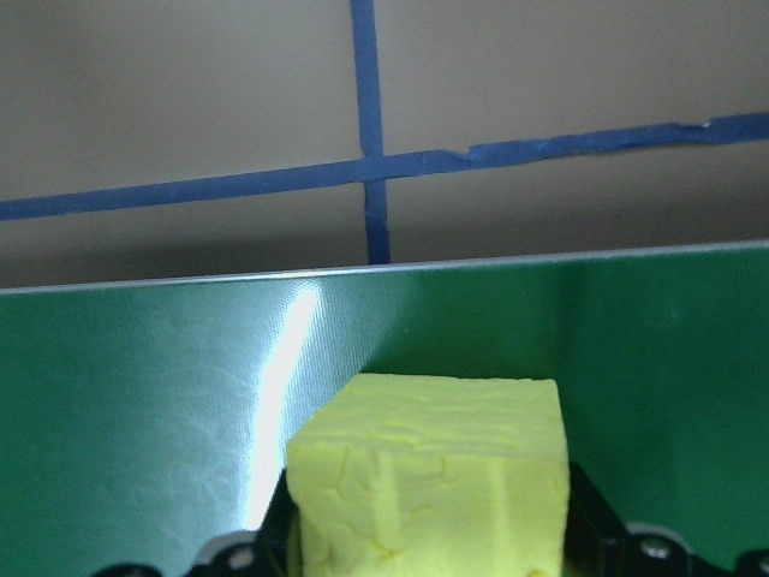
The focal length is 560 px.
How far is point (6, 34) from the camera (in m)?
0.28
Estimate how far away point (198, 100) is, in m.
0.26
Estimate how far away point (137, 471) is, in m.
0.20
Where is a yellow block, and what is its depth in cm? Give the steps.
Pixel: (423, 475)
Edge pixels: (287, 475), (567, 475)
Size in the image = 567 - 287 = 280 px
Real size: about 6.2 cm
Depth = focal length * real size / size in the image = 560 * 6.2 / 280 = 12.4 cm
